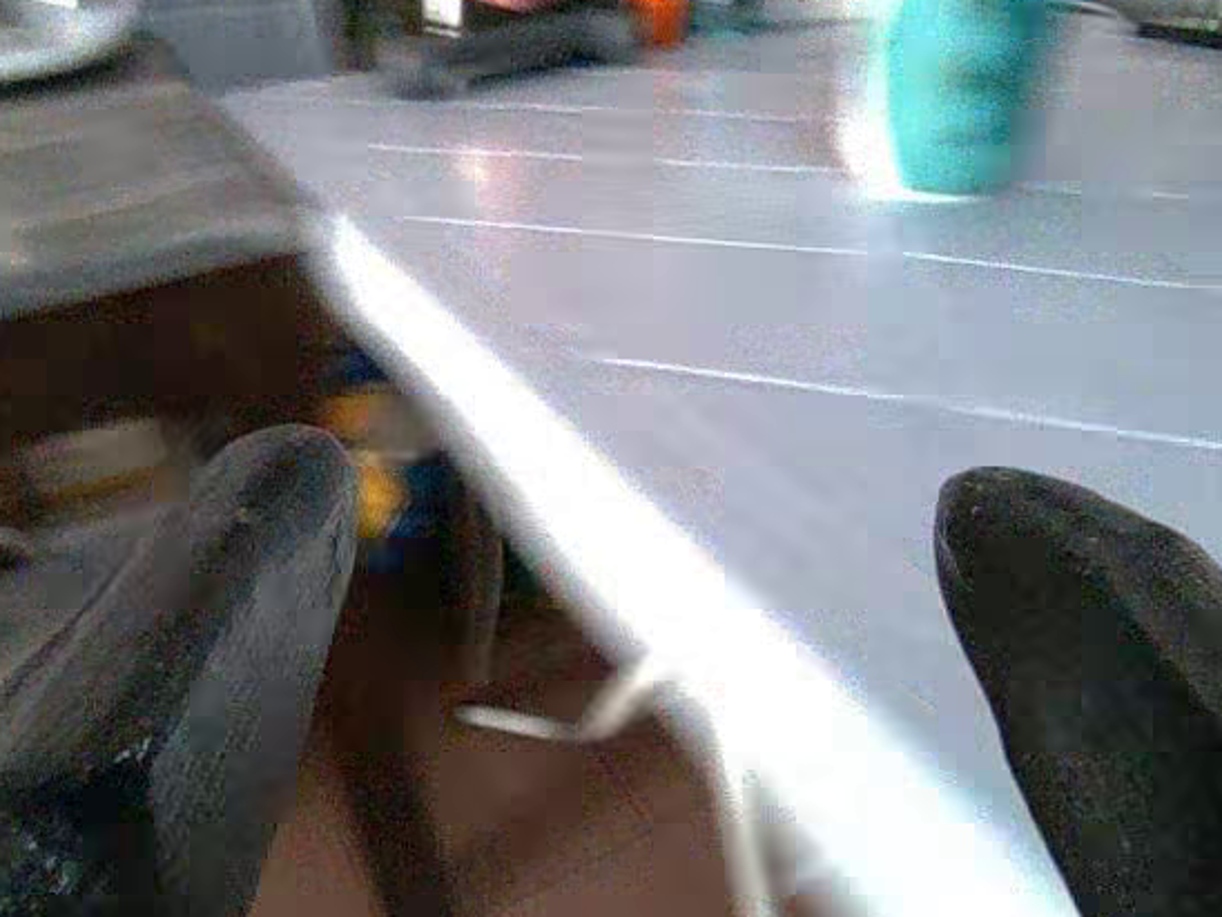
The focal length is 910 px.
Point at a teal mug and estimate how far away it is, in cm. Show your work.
Pixel: (966, 7)
Edge pixels: (875, 53), (1040, 77)
Size in the image = sqrt((1040 - 875)**2 + (77 - 53)**2) = 167 px
True size ~ 6.5 cm
Depth = focal length * true size / size in the image = 910 * 6.5 / 167 = 35.4 cm
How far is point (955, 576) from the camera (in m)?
0.099
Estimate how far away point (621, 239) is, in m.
0.373
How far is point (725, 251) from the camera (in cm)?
35.8
